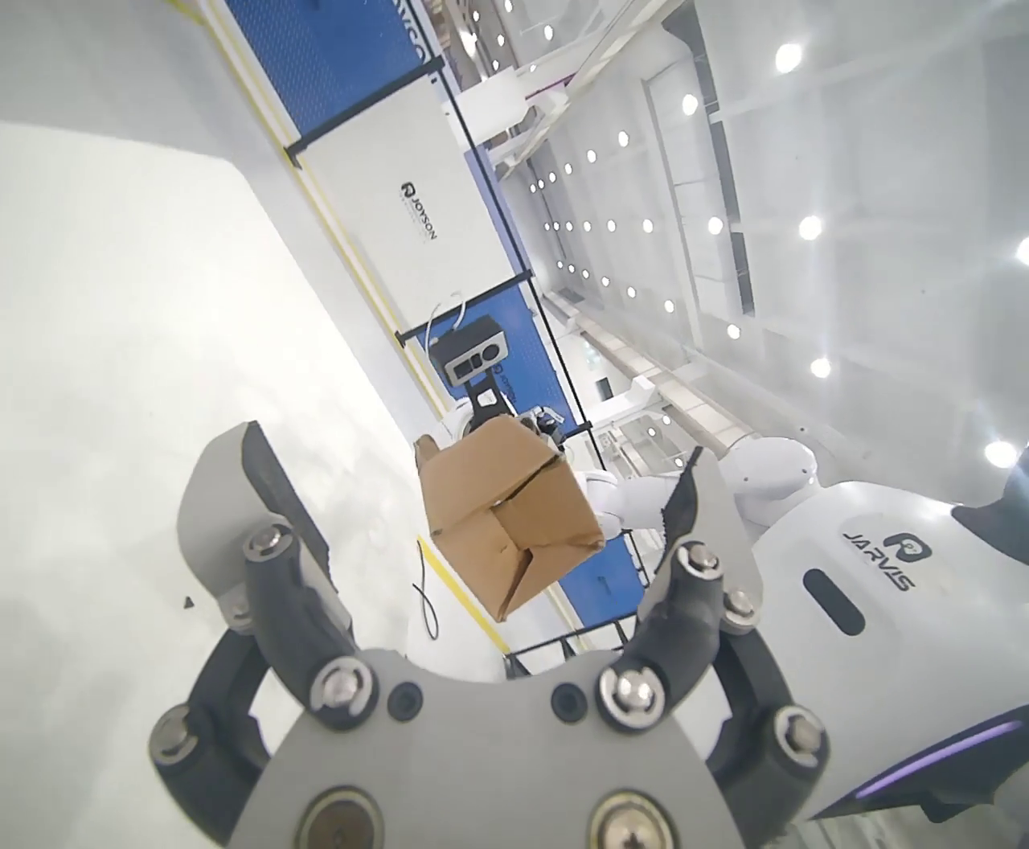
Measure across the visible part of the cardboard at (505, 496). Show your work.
Real size ≈ 8.6 cm
Edge pixels: (437, 547), (562, 455)
Apparent size = √((562 − 437)² + (547 − 455)²) = 155 px
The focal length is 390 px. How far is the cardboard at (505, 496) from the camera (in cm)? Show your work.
Depth = focal length × real size / apparent size = 390 × 8.6 / 155 = 21.6 cm
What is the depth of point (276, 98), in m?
2.332
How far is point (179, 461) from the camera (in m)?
0.280
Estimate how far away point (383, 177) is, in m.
2.586
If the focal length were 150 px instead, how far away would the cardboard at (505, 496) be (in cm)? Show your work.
Depth = focal length × real size / apparent size = 150 × 8.6 / 155 = 8.3 cm
